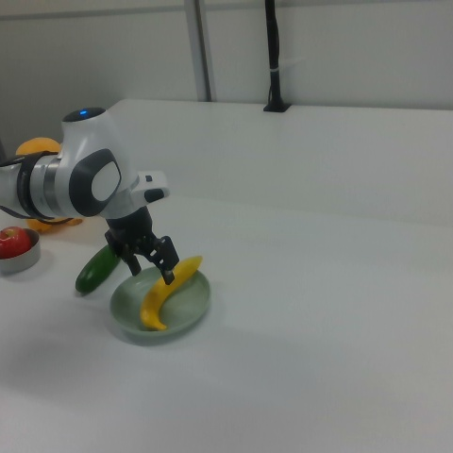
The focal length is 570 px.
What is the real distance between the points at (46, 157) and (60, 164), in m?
0.048
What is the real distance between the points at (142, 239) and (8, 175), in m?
0.256
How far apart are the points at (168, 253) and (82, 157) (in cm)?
24.7
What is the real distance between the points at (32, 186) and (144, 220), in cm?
21.4
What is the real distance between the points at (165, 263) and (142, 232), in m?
0.070
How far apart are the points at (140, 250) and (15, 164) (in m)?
0.264
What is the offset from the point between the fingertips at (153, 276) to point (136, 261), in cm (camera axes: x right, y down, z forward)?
-3.4, -2.8, 1.5
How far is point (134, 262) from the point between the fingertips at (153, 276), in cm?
4.6
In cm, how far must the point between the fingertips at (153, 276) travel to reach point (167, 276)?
5.1
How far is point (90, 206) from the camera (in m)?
0.838
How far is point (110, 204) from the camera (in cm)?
93.3
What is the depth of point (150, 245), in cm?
99.9
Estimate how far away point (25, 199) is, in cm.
85.4
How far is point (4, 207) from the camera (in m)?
0.868
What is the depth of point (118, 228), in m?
0.972
